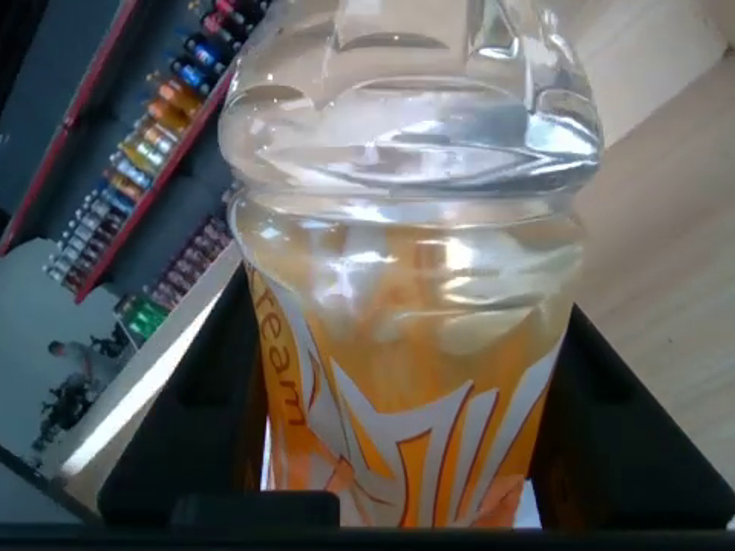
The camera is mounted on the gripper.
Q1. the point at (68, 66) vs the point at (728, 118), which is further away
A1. the point at (68, 66)

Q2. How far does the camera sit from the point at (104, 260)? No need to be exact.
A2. 7 feet

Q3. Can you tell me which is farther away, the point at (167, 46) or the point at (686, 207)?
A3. the point at (167, 46)

